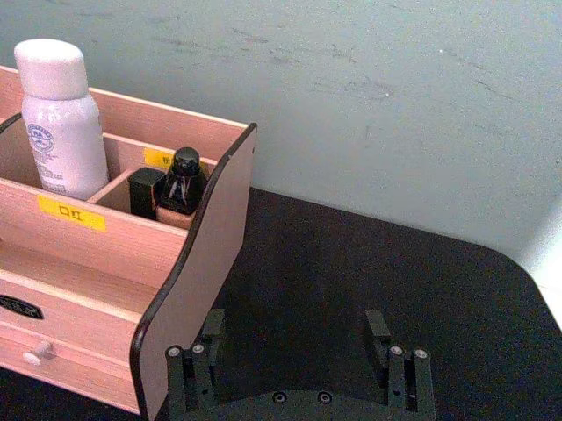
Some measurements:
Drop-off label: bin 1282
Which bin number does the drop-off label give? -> The label gives bin 1282.
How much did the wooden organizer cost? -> I can't tell its price from the photo.
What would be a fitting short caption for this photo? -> Wooden desktop organizer on a black table
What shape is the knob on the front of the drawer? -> The knob is rounded.
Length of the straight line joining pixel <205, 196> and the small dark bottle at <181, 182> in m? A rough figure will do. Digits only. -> 0.02
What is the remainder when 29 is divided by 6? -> 5
